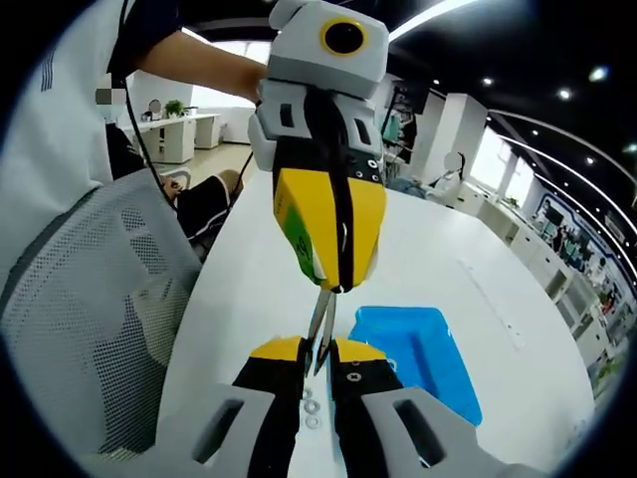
How far away from the viewer does the spot at (393, 87) sit? Roughly is fine. Don't use digits. one hundred fifty-four centimetres
Report the point-to-point distance between the spot at (444, 354) and the spot at (393, 87). Roughly is fine. Don't use digits. two hundred twenty centimetres
How far does the spot at (433, 94) lie from the point of view of this shot? Roughly is fine. Don't use digits. three hundred twenty-three centimetres
Estimate the camera's range to the spot at (232, 332). Roughly is fine. Don't use digits. twenty-one centimetres
Depth reading at the spot at (234, 336)? Roughly is fine. Don't use digits. twenty centimetres
For the spot at (444, 354) and the spot at (305, 211), how much farther from the camera is the first? Roughly is fine. Don't use digits. twelve centimetres
What's the camera depth reading for the spot at (209, 343)? Roughly is fine. Don't use digits. nineteen centimetres
